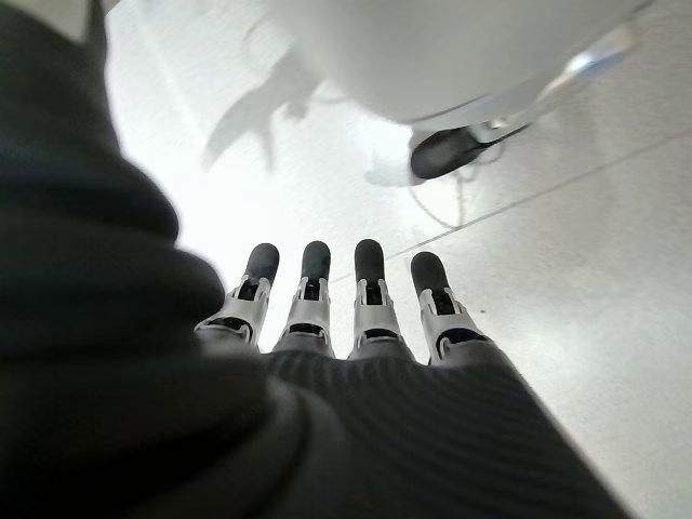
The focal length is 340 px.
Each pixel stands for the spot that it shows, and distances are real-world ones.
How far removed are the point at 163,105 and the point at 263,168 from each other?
24.7 cm

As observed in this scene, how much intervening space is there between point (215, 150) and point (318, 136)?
0.221 metres

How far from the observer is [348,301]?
67.2 centimetres

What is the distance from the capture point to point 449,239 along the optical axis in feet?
2.024

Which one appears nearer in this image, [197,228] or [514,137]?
[514,137]

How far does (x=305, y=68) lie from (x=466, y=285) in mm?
489

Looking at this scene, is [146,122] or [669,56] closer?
[669,56]

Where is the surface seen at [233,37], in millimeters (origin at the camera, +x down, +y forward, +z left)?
(-379, 649, 168)

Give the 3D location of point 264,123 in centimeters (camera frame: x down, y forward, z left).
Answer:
(-22.3, 65.8, 11.2)

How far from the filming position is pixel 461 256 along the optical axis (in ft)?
2.018

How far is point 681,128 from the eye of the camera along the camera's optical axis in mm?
526

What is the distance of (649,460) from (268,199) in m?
0.829

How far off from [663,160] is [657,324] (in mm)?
272

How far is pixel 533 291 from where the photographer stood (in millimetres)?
601

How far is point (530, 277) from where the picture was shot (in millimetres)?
600

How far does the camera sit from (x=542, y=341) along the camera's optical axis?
0.607m

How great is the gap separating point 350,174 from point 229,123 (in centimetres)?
26.7

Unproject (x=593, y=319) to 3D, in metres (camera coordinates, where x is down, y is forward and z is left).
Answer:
(0.138, 0.596, -0.464)

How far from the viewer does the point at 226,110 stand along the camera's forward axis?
67.7 centimetres

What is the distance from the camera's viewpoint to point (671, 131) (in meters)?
0.532
